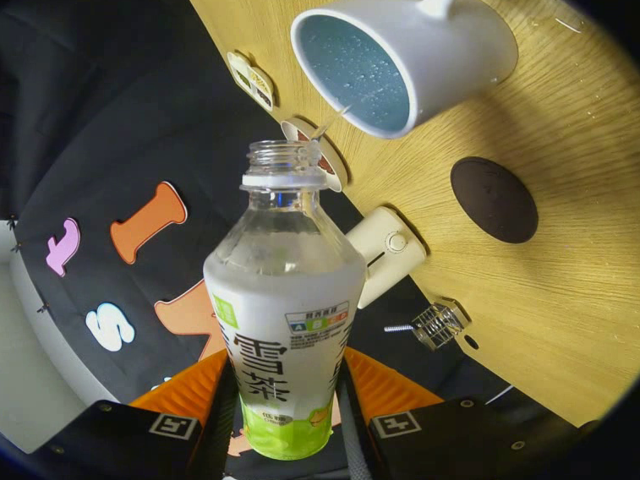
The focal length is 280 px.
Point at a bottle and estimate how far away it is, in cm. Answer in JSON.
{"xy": [284, 319], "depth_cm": 8.5}
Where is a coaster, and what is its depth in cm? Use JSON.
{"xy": [493, 199], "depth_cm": 20.0}
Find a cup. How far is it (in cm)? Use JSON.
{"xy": [407, 56], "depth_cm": 7.4}
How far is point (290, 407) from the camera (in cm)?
10.5
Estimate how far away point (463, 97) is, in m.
0.098
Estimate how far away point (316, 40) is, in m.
0.107
